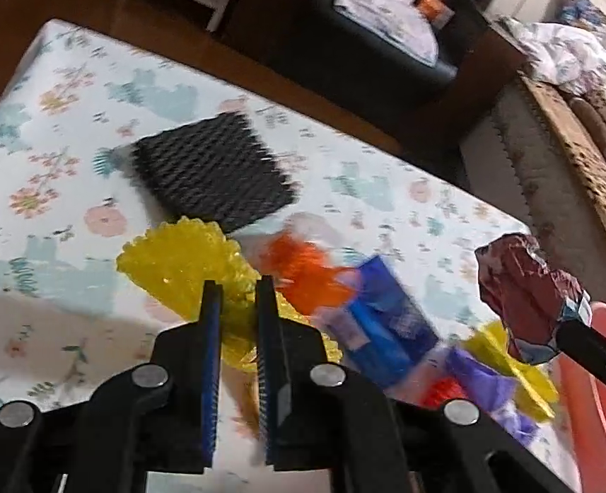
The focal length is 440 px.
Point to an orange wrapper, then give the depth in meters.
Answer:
[303,270], 0.215 meters

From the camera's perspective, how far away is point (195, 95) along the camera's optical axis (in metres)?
0.306

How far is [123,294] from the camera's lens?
0.205 m

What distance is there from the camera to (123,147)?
0.253 metres

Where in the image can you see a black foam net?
(211,175)

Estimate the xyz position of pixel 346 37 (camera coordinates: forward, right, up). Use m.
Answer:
(1.176, 0.143, 0.608)

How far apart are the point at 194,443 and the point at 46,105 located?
252mm

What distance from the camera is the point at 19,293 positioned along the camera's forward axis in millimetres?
173

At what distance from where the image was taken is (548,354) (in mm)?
215

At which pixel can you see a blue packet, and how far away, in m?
(388, 315), 0.252 m

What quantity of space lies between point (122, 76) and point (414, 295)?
270 millimetres

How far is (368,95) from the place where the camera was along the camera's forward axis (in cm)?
136.6

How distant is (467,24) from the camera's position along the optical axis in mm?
1301

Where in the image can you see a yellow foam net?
(175, 263)

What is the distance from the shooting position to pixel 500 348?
0.298 meters

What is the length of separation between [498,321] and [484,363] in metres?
0.046

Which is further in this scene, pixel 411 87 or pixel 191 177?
pixel 411 87

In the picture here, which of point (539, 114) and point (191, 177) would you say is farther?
point (539, 114)

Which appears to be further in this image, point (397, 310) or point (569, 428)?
point (569, 428)

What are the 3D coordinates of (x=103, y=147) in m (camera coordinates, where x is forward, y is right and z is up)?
(0.245, -0.123, 0.060)

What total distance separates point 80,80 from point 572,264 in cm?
99.4
